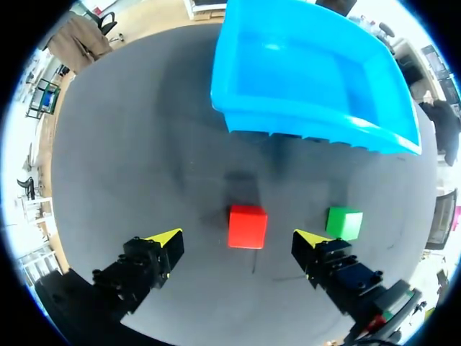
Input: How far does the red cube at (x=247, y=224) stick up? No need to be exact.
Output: Roughly 27 millimeters.
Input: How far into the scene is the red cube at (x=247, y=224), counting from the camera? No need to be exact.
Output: Roughly 112 millimeters.
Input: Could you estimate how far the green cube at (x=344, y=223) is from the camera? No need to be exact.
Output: Roughly 112 millimeters.
